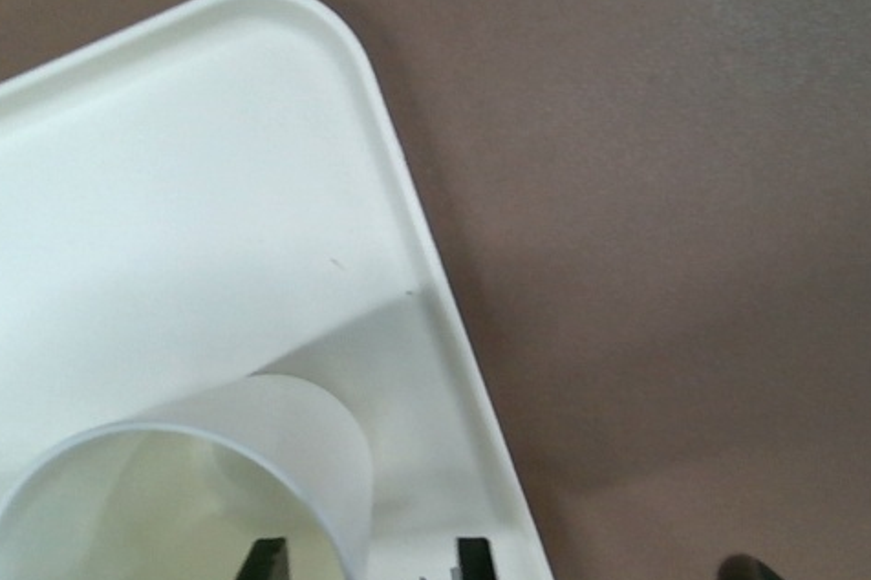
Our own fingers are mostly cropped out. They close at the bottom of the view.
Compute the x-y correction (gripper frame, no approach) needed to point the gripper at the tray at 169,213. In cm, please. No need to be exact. You'd move 6 cm to the left and 8 cm up.
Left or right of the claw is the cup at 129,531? Hmm, left.
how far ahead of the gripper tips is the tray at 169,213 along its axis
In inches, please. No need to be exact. 2 in in the pointing direction.
